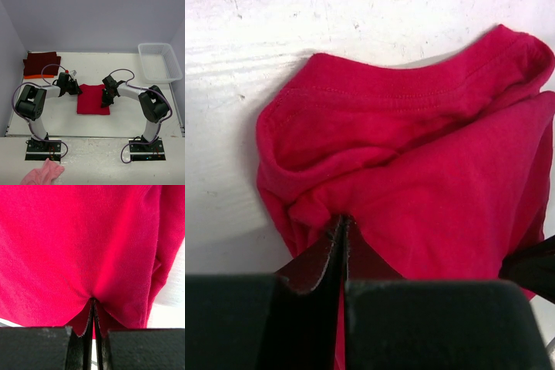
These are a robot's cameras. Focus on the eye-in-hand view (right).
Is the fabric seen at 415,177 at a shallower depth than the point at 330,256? No
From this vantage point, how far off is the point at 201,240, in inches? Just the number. 4.6
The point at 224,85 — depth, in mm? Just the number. 112
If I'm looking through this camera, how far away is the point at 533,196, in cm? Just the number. 23.9
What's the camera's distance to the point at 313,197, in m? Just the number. 0.134
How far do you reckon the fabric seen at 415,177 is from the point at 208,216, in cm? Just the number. 9.8
